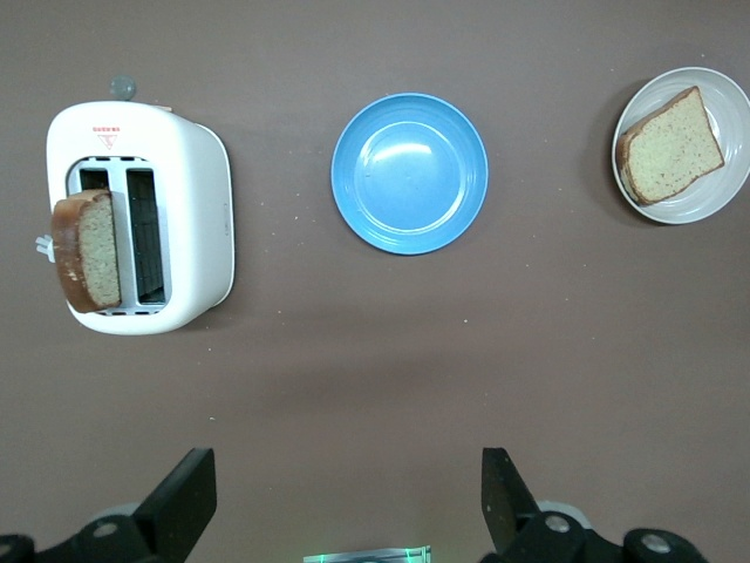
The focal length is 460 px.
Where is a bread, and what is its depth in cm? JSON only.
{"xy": [670, 149], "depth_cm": 58.5}
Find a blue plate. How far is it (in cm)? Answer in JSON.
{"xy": [410, 173], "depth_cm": 58.9}
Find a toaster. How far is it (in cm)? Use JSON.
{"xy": [162, 164], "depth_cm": 41.9}
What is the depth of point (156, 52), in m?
0.547
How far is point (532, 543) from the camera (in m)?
0.097
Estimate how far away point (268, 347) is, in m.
0.625
